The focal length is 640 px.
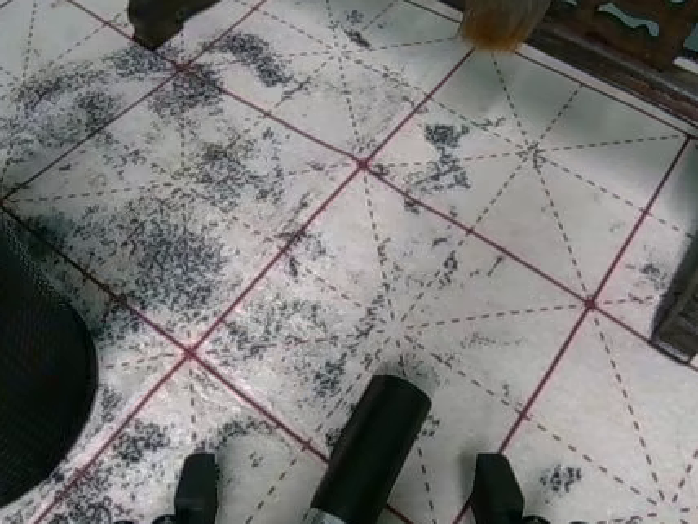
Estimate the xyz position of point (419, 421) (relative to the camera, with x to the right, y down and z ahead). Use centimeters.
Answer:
(2.1, 4.8, 19.4)

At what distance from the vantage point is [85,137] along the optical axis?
10.15 inches

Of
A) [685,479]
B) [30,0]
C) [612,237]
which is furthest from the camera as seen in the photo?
[30,0]

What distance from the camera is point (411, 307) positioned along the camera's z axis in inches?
8.87

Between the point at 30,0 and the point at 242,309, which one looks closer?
the point at 242,309

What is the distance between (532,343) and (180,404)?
119 mm

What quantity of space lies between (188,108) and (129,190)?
4.7 cm

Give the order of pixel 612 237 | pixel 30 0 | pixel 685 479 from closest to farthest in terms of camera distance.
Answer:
1. pixel 685 479
2. pixel 612 237
3. pixel 30 0

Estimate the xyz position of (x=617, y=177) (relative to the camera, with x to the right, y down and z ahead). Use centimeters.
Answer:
(10.6, -3.4, 26.0)

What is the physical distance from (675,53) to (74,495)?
0.227 metres

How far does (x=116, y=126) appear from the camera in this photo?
0.262m

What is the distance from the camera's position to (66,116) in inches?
10.37

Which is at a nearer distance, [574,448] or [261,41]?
[574,448]

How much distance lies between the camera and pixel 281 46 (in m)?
0.291

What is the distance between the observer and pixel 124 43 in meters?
0.288

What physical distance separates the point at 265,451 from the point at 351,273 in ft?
0.228

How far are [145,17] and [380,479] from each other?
0.714 feet

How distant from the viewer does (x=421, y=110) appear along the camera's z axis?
274 millimetres

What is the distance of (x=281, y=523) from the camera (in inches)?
7.38

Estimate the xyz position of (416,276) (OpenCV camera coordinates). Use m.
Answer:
(0.024, 0.005, 0.231)

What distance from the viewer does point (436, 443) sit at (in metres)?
0.202

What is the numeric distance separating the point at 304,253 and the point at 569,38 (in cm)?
11.5
